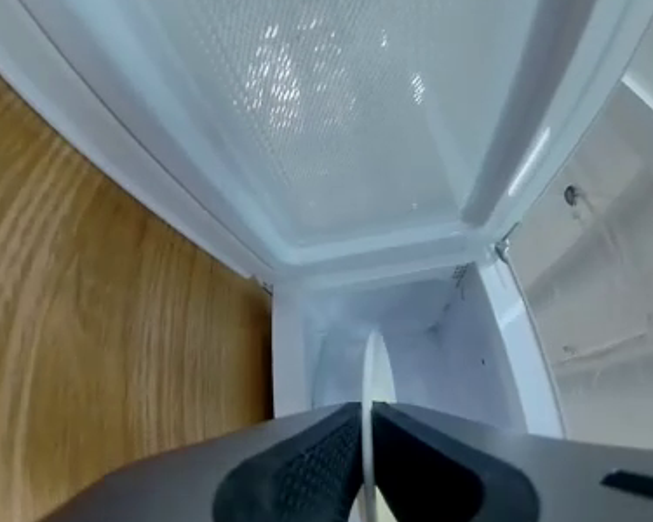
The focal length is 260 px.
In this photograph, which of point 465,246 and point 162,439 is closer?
point 162,439

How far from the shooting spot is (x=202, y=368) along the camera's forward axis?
0.544ft

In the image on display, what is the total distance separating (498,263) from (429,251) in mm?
77

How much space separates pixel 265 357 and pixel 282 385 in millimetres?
40

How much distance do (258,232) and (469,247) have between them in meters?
0.189

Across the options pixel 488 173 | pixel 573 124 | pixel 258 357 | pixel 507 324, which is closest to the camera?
pixel 573 124

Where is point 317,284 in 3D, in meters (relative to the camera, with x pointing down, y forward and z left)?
(0.023, 0.263, 0.009)

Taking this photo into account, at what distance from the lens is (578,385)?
2435 millimetres

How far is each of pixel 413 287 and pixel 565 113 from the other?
21.7 centimetres

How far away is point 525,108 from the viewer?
4.01 inches

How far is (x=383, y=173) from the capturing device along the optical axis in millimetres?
150

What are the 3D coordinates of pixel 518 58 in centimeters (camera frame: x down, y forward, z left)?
(-8.8, 7.9, -7.7)

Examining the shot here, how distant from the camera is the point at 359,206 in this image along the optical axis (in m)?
0.179

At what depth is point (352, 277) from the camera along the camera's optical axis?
258 millimetres

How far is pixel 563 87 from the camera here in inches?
3.21

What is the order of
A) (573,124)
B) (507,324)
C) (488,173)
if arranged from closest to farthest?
(573,124) < (488,173) < (507,324)

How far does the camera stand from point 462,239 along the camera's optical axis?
0.214 meters

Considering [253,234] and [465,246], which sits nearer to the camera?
[253,234]

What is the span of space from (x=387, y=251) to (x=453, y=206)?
68 millimetres

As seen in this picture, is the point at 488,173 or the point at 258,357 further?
the point at 258,357

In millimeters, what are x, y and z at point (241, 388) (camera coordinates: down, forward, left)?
(104, 202, 72)

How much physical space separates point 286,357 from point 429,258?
166 millimetres

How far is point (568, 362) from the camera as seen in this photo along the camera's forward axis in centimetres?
261.9
